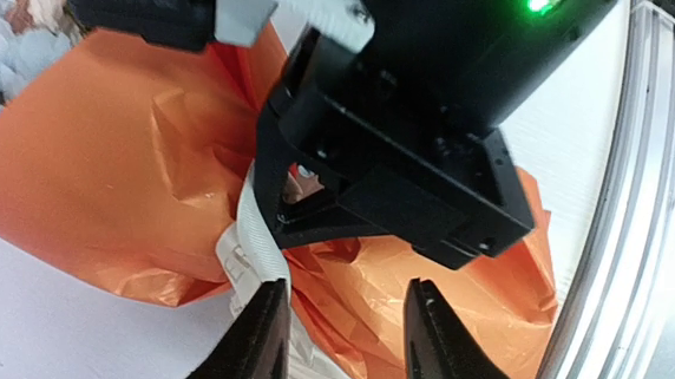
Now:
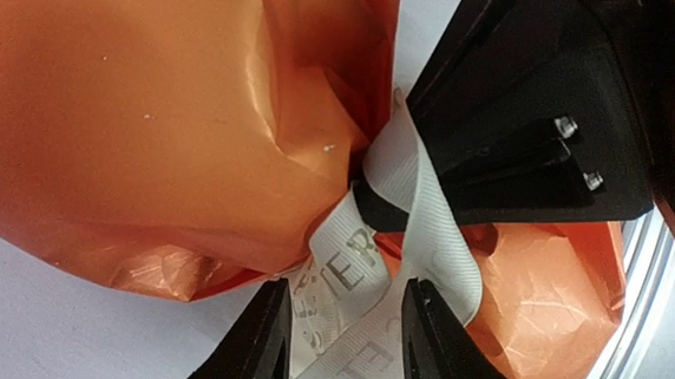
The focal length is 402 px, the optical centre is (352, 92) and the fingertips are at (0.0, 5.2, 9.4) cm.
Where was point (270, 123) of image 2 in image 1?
[169, 184]
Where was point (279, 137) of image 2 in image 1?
[175, 191]
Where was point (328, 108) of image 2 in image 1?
[214, 169]
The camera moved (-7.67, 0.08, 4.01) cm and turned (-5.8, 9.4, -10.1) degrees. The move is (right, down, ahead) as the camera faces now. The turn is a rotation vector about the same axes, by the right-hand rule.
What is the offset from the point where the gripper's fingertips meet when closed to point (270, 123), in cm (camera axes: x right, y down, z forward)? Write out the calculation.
In image 1: (169, 184)
Lens distortion: too large to triangulate
Depth ≈ 8.3 cm
Right of the camera = (x - centre x) × depth / focal length = (270 - 352) × 8.3 / 402 = -1.7 cm
Down from the camera = (y - centre y) × depth / focal length = (123 - 92) × 8.3 / 402 = 0.6 cm
Offset = (right, down, depth) - fingertips = (-1.7, 0.6, 8.3) - (0.0, 5.2, 9.4) = (-1.7, -4.6, -1.1) cm
Between the fingers? no
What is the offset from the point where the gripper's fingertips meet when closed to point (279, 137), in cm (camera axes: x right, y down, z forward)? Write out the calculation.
In image 1: (175, 191)
Lens distortion: too large to triangulate
Depth ≈ 8.4 cm
Right of the camera = (x - centre x) × depth / focal length = (279 - 352) × 8.4 / 402 = -1.5 cm
Down from the camera = (y - centre y) × depth / focal length = (137 - 92) × 8.4 / 402 = 0.9 cm
Offset = (right, down, depth) - fingertips = (-1.5, 0.9, 8.4) - (0.0, 5.2, 9.4) = (-1.5, -4.3, -1.0) cm
Between the fingers? no
